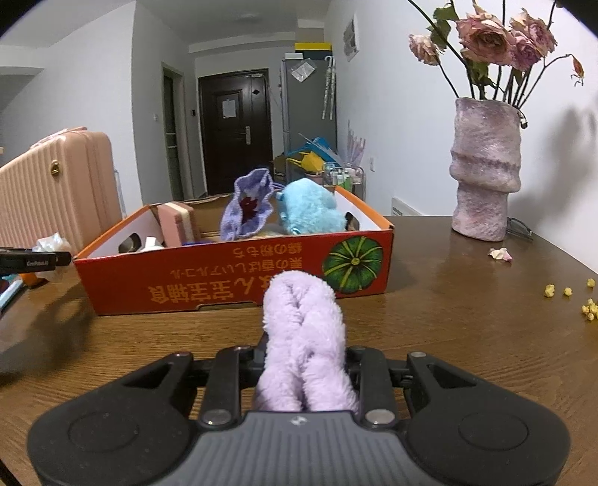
Operator: Verify: the lilac fuzzy twist at <304, 336> has smaller depth from the camera than pixel <474, 240>. Yes or no?
Robot: yes
Operator: Compared to pixel <367, 143>, how much farther from the lens is pixel <346, 88>? Reply in plain English.
Robot: The distance from the camera to pixel <346, 88> exceeds that to pixel <367, 143> by 31.3 centimeters.
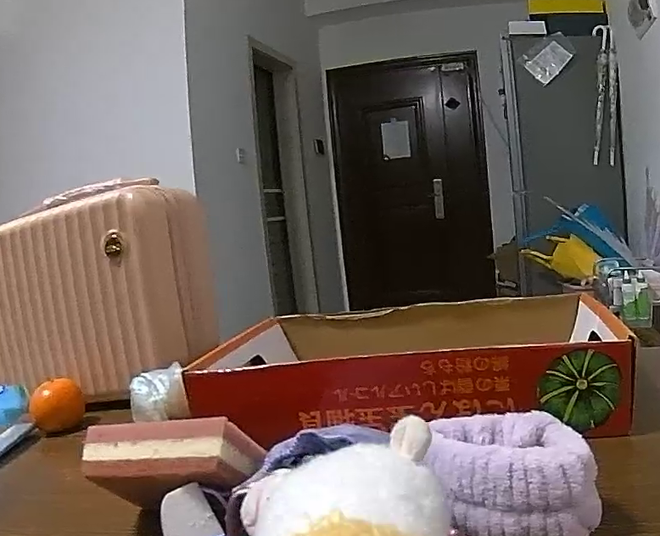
Operator: Verify: pixel <165, 354> has smaller depth from the camera than the lavender fuzzy headband at <513, 481>. Yes or no?
Robot: no
Operator: Compared to the open red cardboard box at <411, 388>, how much farther from the lens is pixel <332, 264>? Reply in plain English.
Robot: The distance from the camera to pixel <332, 264> exceeds that to the open red cardboard box at <411, 388> by 449.9 centimeters.
